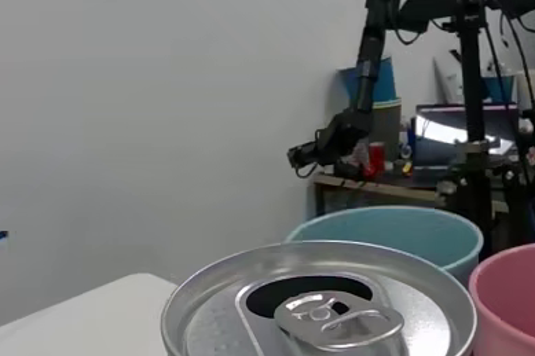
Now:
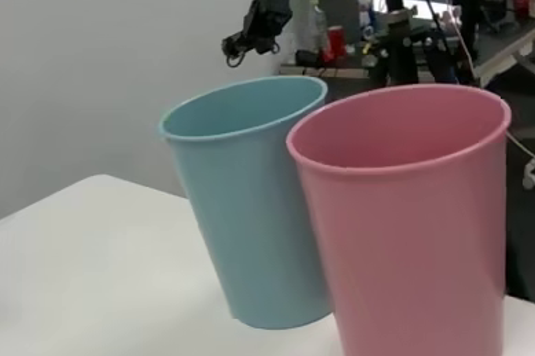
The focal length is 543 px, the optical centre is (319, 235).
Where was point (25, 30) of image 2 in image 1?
[80, 115]
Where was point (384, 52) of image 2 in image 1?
[463, 181]
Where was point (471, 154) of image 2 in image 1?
out of view
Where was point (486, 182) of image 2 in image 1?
out of view
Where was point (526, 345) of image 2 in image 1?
out of view
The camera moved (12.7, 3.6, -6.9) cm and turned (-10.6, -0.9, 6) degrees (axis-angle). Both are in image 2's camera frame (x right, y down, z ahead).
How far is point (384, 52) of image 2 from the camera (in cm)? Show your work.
Same point in image 1: (463, 181)
Lens distortion: small
Without the rotation = (463, 181) rotated by (10.6, 0.9, -6) degrees = (466, 60)
Shift in x = 466 - 384 = 82 px
Pixels from centre = 466 - 319 = 147 px
Depth = (focal length * move right - pixels from centre * move ahead) / shift = (543 * 12.7 - 147 * (-6.9)) / 82 = (6896.1 - (-1014.3)) / 82 = 7910.4 / 82 = 96.5 cm
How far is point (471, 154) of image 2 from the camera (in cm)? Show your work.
Same point in image 1: out of view, so can't triangulate
Estimated depth: about 33.8 cm
